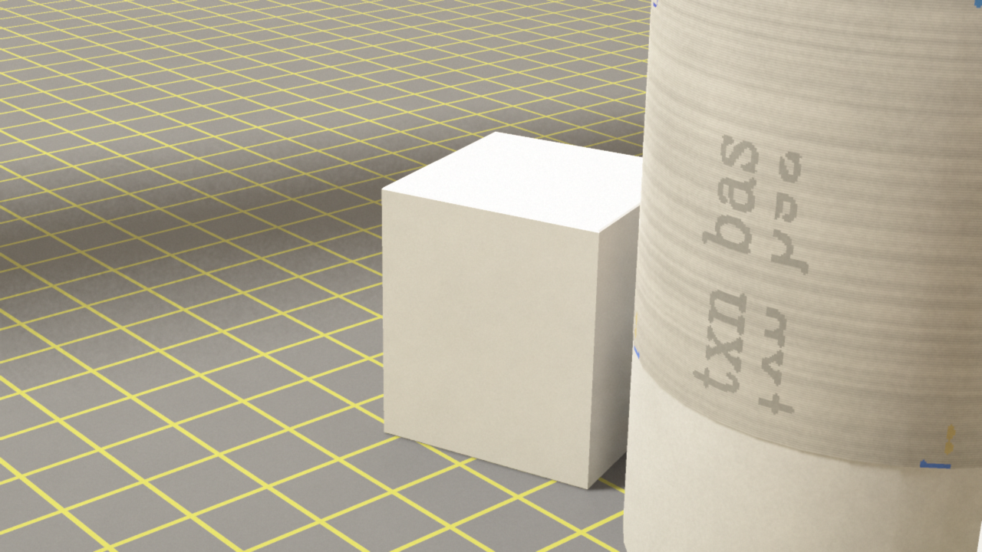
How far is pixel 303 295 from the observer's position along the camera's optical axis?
40.7cm

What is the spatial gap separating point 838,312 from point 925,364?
15 millimetres

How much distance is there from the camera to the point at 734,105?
0.780 ft

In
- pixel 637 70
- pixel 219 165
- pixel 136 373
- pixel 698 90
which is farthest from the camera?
pixel 637 70

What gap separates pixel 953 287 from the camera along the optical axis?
9.12 inches

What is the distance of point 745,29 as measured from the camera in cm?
23.3

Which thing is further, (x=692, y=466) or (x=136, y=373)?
(x=136, y=373)

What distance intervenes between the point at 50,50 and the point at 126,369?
31.9cm

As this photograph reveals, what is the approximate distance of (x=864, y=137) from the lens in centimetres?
22.7

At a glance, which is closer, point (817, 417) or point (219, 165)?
point (817, 417)

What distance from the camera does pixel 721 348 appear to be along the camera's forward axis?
25.1 centimetres

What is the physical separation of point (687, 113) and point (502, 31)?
45.4cm

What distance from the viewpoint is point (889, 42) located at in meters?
0.221

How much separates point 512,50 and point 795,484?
432 mm

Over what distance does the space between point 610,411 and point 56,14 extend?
47.3cm

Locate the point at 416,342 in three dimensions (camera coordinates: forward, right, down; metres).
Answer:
(0.324, -0.015, 0.014)

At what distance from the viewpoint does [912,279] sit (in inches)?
9.13

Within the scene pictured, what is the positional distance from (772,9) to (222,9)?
1.738 feet

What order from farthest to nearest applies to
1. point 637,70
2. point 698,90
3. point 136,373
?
point 637,70
point 136,373
point 698,90

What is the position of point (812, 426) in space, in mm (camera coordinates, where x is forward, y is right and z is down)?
(245, 50, 23)

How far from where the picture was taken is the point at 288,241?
1.458 ft

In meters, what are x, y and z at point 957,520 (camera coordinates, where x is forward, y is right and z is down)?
(0.246, 0.073, 0.038)
